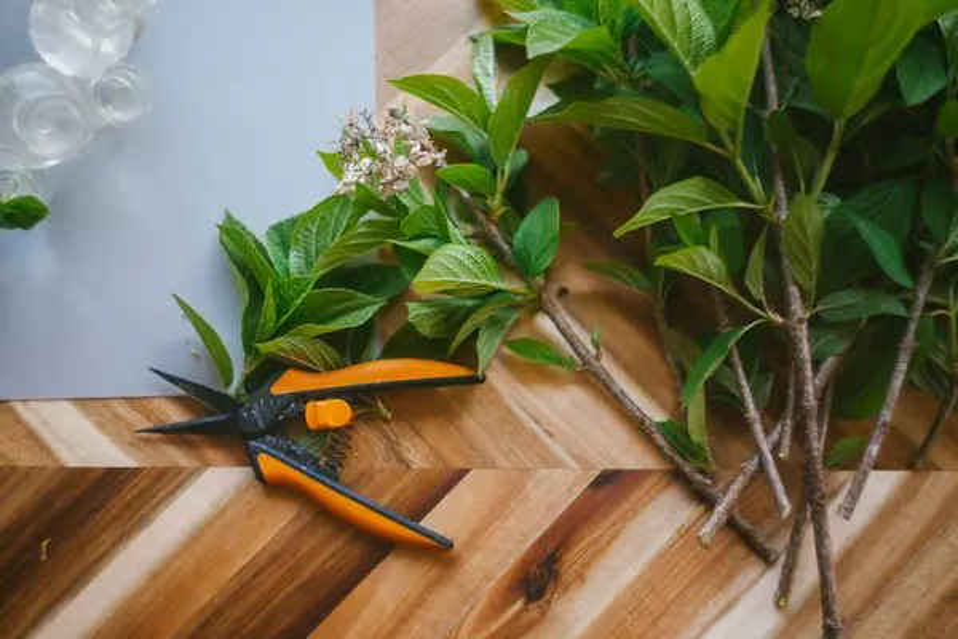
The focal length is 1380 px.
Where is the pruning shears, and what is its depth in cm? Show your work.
Position in the image: (318, 417)
Opposite edges: (139, 430), (478, 382)
Apparent size = √((478 − 139)² + (430 − 382)²) = 342 px
Actual size ≈ 16.2 cm
Distance = focal length × actual size ÷ apparent size = 1380 × 16.2 ÷ 342 = 65.4 cm
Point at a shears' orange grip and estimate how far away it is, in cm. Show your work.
Position in the image: (368, 374)
Opposite edges: (270, 387), (473, 371)
Apparent size = √((473 − 270)² + (387 − 371)²) = 204 px
Actual size ≈ 9.7 cm
Distance = focal length × actual size ÷ apparent size = 1380 × 9.7 ÷ 204 = 65.6 cm
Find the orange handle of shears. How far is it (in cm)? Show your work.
Position in the image: (350, 505)
Opposite edges: (256, 460), (451, 548)
Apparent size = √((451 − 256)² + (548 − 460)²) = 214 px
Actual size ≈ 10.1 cm
Distance = focal length × actual size ÷ apparent size = 1380 × 10.1 ÷ 214 = 65.1 cm
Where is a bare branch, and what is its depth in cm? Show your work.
Position in the image: (890, 395)
Opposite edges: (848, 516), (931, 254)
Apparent size = √((931 − 848)² + (516 − 254)²) = 275 px
Actual size ≈ 12.5 cm
Distance = focal length × actual size ÷ apparent size = 1380 × 12.5 ÷ 275 = 62.7 cm
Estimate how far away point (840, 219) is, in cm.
62.5
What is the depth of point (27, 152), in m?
0.691
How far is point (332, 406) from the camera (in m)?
0.646
